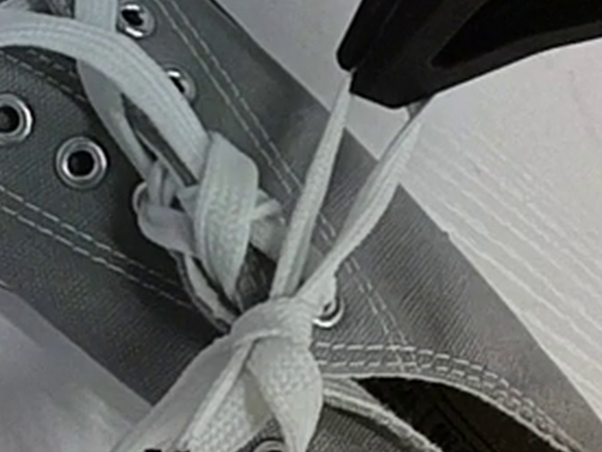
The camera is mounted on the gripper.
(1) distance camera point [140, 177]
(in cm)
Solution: Roughly 13.1 cm from the viewpoint.
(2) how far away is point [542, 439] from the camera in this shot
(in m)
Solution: About 0.134 m from the camera.
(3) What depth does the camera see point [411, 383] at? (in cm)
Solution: Depth: 13.3 cm.
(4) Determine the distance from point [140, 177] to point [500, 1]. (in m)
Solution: Just about 0.075 m.
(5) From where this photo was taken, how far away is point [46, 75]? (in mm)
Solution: Looks like 126 mm.
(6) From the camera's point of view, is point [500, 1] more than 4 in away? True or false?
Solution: true
